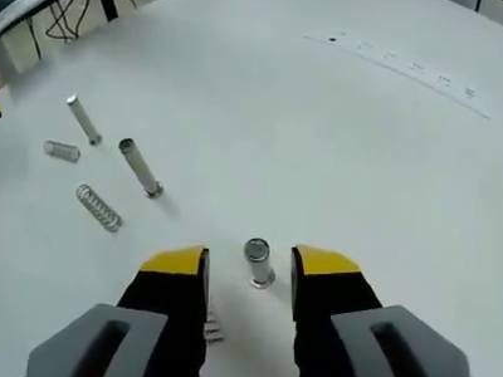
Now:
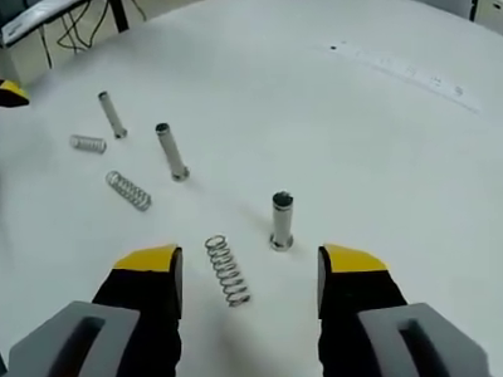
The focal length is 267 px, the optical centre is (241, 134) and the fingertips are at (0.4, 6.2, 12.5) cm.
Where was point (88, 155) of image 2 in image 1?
[63, 162]
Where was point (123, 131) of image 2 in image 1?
[98, 137]
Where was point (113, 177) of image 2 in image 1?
[83, 192]
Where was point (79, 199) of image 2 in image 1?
[52, 213]
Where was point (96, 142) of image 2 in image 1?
[69, 149]
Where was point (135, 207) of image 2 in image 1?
[104, 228]
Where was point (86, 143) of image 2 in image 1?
[60, 150]
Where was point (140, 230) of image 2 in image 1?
[110, 253]
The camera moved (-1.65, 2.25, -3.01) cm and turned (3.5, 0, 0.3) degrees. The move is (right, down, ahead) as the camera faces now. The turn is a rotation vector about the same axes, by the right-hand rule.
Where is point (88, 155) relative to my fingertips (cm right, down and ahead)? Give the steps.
In image 1: (63, 162)
Lens distortion: too large to triangulate
Depth ≈ 27.0 cm
Right of the camera ≈ -17.5 cm
Down from the camera ≈ 2.4 cm
Offset = (right, down, depth) - fingertips = (-17.5, 2.4, 27.0) - (0.4, 6.2, 12.5) = (-17.9, -3.8, 14.5) cm
Between the fingers? no
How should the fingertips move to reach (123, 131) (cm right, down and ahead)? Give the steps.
In image 1: (98, 137)
Lens distortion: too large to triangulate
Depth ≈ 28.5 cm
Right of the camera ≈ -13.5 cm
Down from the camera ≈ -0.4 cm
Offset = (right, down, depth) - fingertips = (-13.5, -0.4, 28.5) - (0.4, 6.2, 12.5) = (-13.9, -6.6, 16.0) cm
Between the fingers? no
